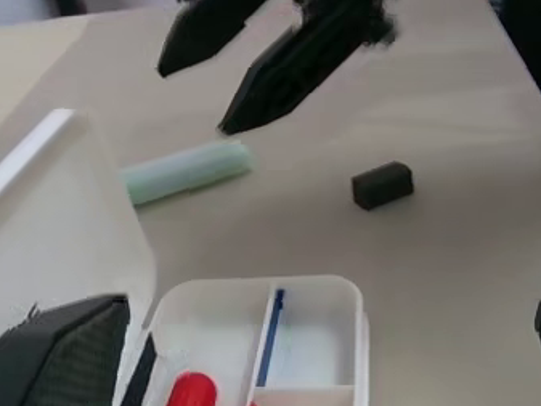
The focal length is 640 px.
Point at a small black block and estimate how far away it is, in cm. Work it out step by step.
Location: (386, 183)
Opposite edges: (354, 196), (411, 174)
Span in the image = √((411 - 354)² + (196 - 174)²) = 61 px
Physical span ≈ 3.2 cm
Distance from the camera = focal length × physical span / span in the image = 640 × 3.2 / 61 = 33.6 cm
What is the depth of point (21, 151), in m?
0.18
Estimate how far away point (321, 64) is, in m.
0.26
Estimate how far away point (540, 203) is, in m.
0.32
